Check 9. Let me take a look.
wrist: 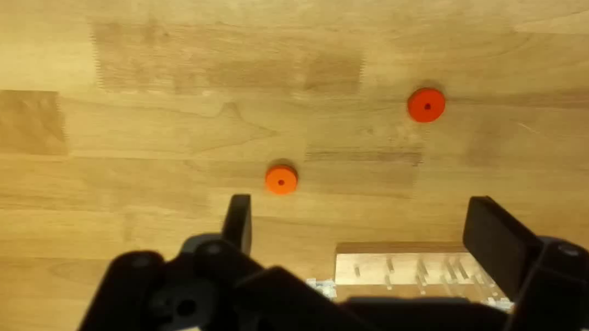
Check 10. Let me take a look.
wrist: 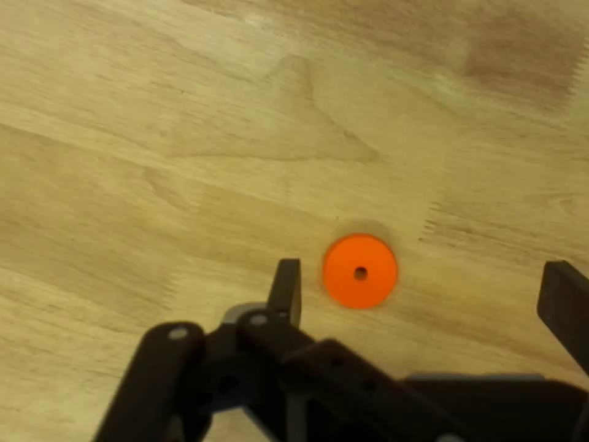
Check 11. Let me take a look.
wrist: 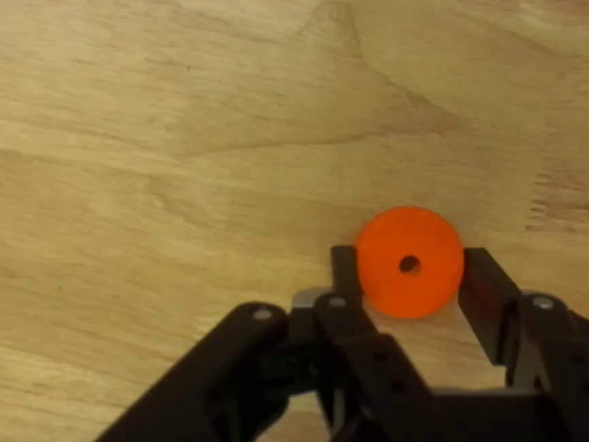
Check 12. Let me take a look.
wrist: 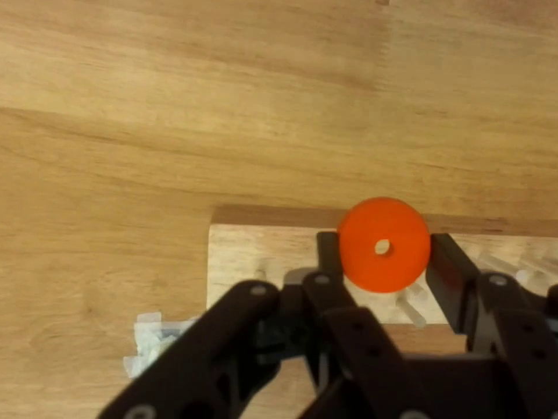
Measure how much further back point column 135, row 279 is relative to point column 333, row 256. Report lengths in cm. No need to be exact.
Seen from the camera, point column 135, row 279 lies further off than point column 333, row 256 by about 9cm.
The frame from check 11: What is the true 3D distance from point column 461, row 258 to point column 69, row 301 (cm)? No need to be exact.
The distance of point column 461, row 258 from point column 69, row 301 is about 13cm.
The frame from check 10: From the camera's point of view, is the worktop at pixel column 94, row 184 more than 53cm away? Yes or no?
no
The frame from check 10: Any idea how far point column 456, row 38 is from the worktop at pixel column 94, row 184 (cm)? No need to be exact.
Going straight from point column 456, row 38 to the worktop at pixel column 94, row 184 covers 19cm.
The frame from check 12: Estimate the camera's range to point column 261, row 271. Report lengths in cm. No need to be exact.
The scene depth at point column 261, row 271 is 23cm.
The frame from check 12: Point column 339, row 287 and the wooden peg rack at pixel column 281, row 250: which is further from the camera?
Of point column 339, row 287 and the wooden peg rack at pixel column 281, row 250, the one farther from the camera is the wooden peg rack at pixel column 281, row 250.
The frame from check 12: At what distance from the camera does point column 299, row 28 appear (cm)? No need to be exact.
The picture puts point column 299, row 28 at a depth of 22cm.
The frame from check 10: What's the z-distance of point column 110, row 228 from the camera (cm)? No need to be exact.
Point column 110, row 228 lies at roughly 22cm from the camera.
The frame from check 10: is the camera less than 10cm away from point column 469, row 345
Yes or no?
no
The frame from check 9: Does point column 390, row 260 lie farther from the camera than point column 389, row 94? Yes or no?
yes
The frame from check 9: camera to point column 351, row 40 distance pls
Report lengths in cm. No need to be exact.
From the lens, point column 351, row 40 is about 40cm away.
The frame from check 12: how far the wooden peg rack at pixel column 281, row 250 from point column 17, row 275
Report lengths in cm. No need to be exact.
The 3D distance between the wooden peg rack at pixel column 281, row 250 and point column 17, row 275 comes to 13cm.
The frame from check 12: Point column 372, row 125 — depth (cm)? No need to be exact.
Measured from the camera, point column 372, row 125 is 23cm away.
